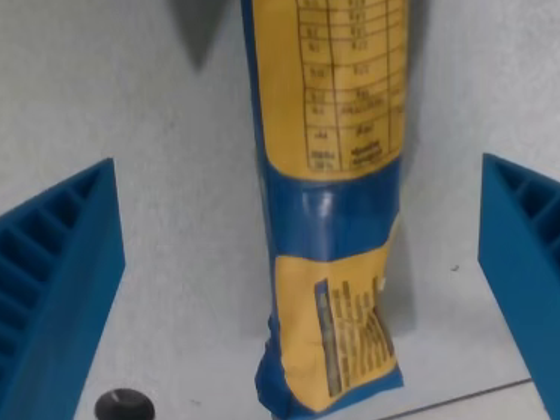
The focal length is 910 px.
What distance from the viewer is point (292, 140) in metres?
0.203

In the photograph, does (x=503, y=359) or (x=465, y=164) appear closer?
(x=465, y=164)

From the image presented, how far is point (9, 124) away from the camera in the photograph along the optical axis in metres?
0.236

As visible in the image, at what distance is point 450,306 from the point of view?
0.878 feet

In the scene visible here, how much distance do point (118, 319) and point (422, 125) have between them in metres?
0.105

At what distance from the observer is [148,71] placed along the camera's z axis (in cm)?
22.9

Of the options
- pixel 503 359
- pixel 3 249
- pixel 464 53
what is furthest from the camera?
pixel 503 359

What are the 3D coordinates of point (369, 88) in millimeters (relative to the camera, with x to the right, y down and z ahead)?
(20, -27, 197)

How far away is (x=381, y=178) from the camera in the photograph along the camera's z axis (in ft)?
0.692

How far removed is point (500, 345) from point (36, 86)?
0.153m

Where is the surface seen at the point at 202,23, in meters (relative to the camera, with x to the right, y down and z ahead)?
(-0.019, -0.046, 0.222)

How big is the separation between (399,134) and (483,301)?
7.8 cm

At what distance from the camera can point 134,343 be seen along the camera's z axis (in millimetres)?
273

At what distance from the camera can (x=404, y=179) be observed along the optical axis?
0.246 metres

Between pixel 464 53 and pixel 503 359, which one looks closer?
pixel 464 53

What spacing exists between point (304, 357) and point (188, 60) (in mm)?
81

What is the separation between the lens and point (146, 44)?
0.225 metres

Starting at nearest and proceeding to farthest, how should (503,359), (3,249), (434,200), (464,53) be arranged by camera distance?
(3,249) < (464,53) < (434,200) < (503,359)

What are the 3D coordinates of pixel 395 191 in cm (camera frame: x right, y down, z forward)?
(2.8, -0.4, 21.9)

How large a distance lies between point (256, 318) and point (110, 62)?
88 millimetres

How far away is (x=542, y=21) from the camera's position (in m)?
0.223

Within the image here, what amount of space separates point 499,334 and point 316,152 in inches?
4.06

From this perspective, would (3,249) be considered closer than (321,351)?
Yes
